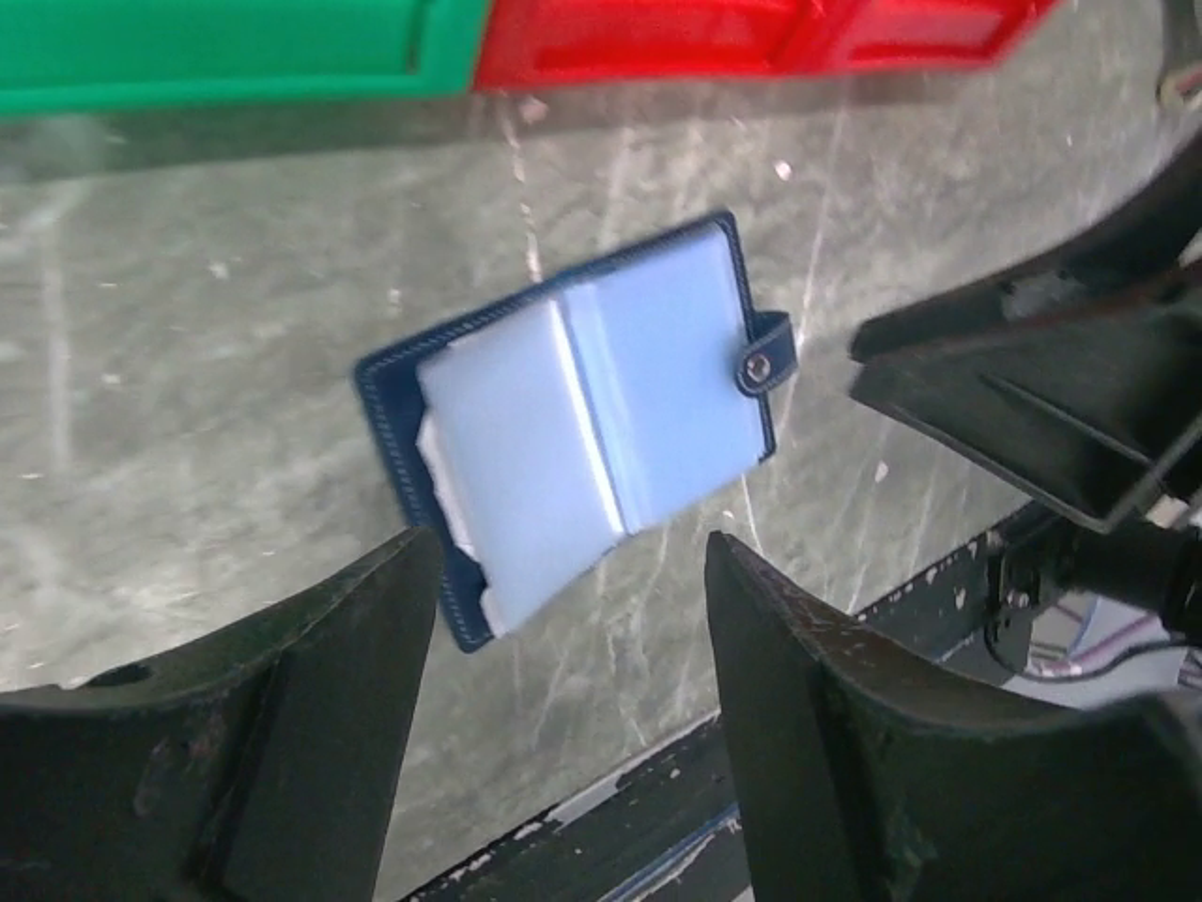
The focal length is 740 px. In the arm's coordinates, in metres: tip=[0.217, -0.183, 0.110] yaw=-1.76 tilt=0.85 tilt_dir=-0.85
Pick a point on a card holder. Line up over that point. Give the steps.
Card holder: pixel (573, 412)
Going straight down, the gripper lands at: (430, 458)
Offset right in the picture ≈ 0.054 m
Offset up in the picture ≈ 0.008 m
Picture right, in the arm's axes = (cos(yaw), sin(yaw)) = (cos(-1.76), sin(-1.76)) = (-0.188, -0.982)
Picture up, in the arm's axes = (-sin(yaw), cos(yaw)) = (0.982, -0.188)
Move = offset right · picture right + offset up · picture up = 0.054 · (-0.188, -0.982) + 0.008 · (0.982, -0.188) = (-0.002, -0.055) m
New position = tip + move = (0.217, -0.183) + (-0.002, -0.055) = (0.215, -0.238) m
Length of the move = √((-0.002)² + (-0.055)²) = 0.055 m
Lined up before moving (within 0.02 m)? 0.055 ≥ 0.02, so no
